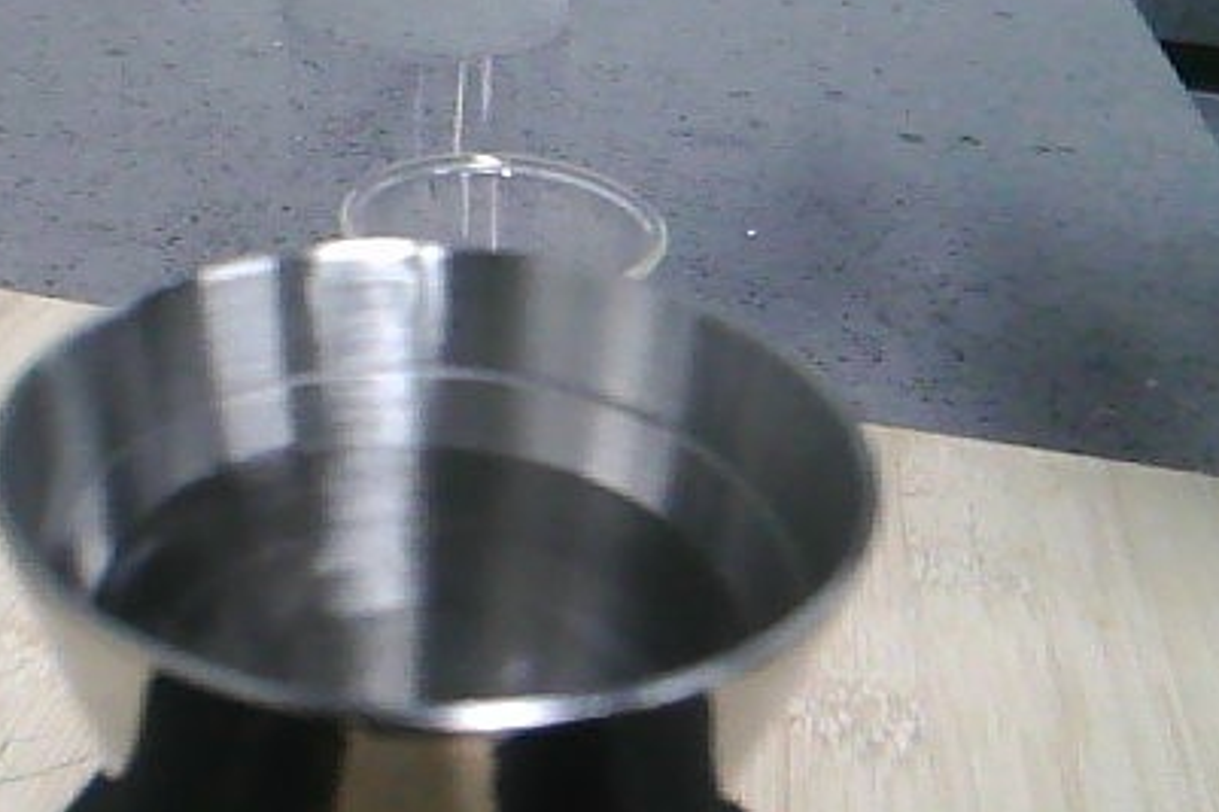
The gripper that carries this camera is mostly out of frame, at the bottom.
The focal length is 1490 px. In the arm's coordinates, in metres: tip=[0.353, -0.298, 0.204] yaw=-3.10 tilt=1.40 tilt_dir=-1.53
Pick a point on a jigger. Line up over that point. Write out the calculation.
Jigger: at (427, 555)
Spot straight below the gripper: (400, 791)
Offset right in the picture ≈ 0.001 m
Offset up in the picture ≈ 0.002 m
Picture right, in the arm's axes = (cos(yaw), sin(yaw)) = (cos(-3.10), sin(-3.10)) = (-0.999, -0.042)
Picture up, in the arm's axes = (-sin(yaw), cos(yaw)) = (0.042, -0.999)
Move = offset right · picture right + offset up · picture up = 0.001 · (-0.999, -0.042) + 0.002 · (0.042, -0.999) = (-0.001, -0.002) m
Goal = tip + move = (0.353, -0.298) + (-0.001, -0.002) = (0.352, -0.300) m
Length of the move = √((-0.001)² + (-0.002)²) = 0.002 m
Lined up before moving (within 0.02 m)? 0.002 < 0.02, so yes
